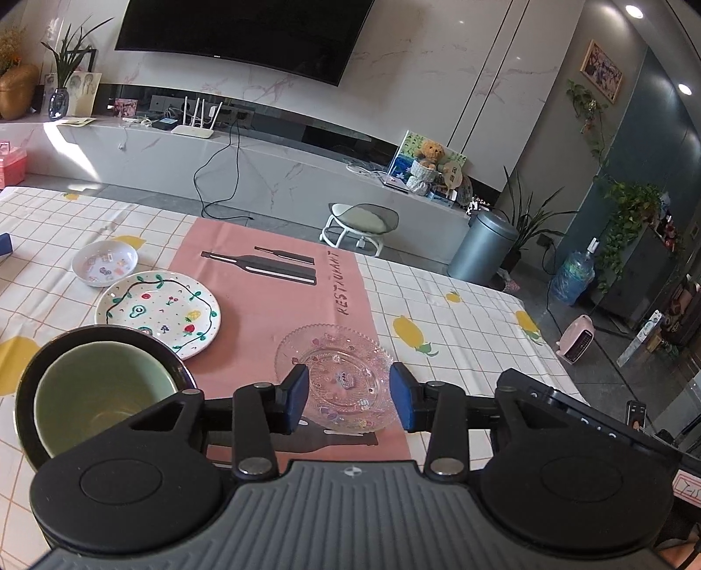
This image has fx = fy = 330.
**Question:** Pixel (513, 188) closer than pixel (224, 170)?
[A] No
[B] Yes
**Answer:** [A] No

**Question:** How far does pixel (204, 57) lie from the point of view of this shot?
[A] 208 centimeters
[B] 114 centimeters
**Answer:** [B] 114 centimeters

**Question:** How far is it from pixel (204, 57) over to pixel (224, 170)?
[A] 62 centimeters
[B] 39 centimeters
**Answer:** [A] 62 centimeters

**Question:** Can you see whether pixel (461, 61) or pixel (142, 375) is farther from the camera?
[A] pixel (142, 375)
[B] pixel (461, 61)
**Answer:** [B] pixel (461, 61)

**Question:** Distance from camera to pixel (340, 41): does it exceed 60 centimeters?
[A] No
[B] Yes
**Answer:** [B] Yes

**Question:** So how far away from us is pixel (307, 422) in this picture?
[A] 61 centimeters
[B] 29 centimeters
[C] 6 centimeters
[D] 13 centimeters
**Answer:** [B] 29 centimeters

